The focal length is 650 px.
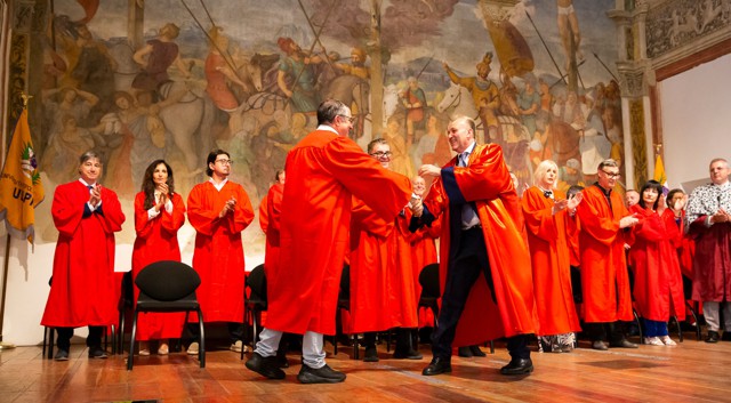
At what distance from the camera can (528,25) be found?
12516mm

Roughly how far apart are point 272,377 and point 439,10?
8.79 m

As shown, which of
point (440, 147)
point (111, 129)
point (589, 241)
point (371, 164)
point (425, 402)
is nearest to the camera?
point (425, 402)

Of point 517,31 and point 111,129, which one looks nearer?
point 111,129

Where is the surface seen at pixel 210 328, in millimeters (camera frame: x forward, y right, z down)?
(9031, -2139, 1752)

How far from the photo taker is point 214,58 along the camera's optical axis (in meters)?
10.3

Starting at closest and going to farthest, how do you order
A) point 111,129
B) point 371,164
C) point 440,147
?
point 371,164 < point 111,129 < point 440,147

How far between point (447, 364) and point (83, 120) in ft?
22.6

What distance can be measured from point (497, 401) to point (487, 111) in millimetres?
8787

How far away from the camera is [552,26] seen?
500 inches

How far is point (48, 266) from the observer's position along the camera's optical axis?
28.9 feet

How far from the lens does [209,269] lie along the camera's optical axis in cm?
759

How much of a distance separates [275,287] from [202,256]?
3121 mm

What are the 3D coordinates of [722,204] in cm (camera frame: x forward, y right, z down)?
(808, 441, 4)

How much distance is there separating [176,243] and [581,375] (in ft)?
15.4

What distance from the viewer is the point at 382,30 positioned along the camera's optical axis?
11422 millimetres

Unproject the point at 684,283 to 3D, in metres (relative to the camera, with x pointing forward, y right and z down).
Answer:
(9.07, 4.43, 1.14)

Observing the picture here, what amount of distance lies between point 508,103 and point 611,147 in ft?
7.94

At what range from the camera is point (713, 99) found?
1165 cm

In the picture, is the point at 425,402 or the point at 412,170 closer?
the point at 425,402

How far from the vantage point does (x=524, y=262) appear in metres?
4.92

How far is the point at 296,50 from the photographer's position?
10.8 meters

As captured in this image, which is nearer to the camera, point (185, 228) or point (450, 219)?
point (450, 219)
